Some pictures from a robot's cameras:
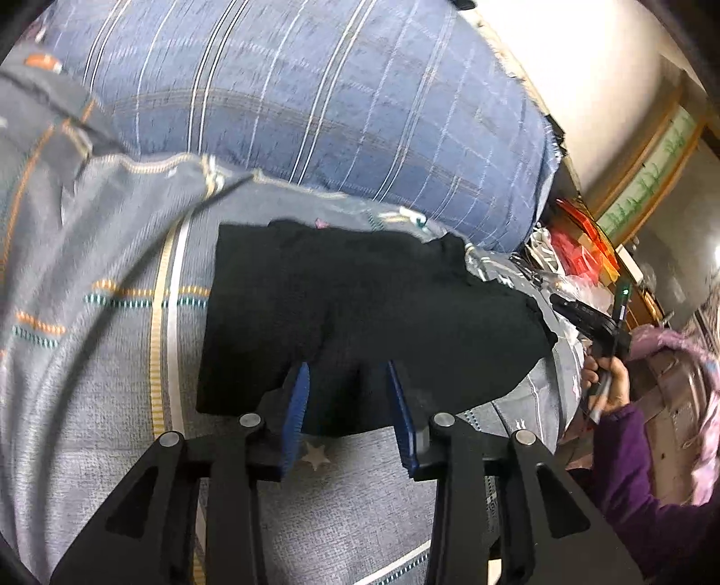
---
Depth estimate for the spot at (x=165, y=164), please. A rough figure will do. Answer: 224 mm
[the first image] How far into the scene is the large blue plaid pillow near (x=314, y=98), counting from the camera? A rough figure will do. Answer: 290 mm
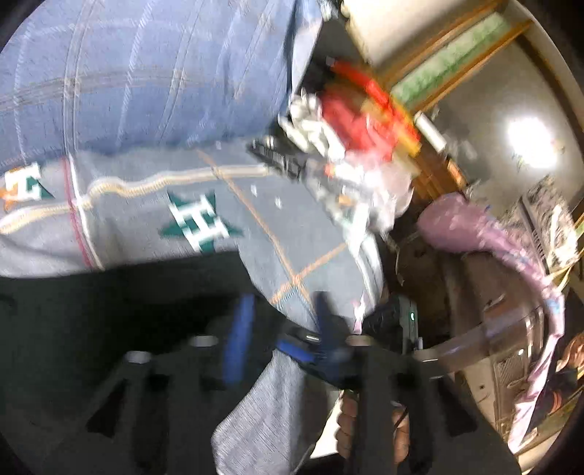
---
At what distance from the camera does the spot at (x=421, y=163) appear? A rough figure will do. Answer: 941 mm
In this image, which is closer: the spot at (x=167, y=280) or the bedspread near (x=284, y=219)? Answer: the spot at (x=167, y=280)
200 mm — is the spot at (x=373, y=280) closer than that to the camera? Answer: no
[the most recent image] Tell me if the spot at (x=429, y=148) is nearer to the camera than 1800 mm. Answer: yes
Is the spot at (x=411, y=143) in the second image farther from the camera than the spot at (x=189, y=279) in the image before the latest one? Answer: yes
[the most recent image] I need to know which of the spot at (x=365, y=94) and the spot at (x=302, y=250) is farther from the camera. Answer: the spot at (x=365, y=94)
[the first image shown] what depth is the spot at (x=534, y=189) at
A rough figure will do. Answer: 645 mm
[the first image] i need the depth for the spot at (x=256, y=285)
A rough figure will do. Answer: 161 mm
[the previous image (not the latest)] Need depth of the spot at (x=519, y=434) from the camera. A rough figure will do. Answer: 64 mm
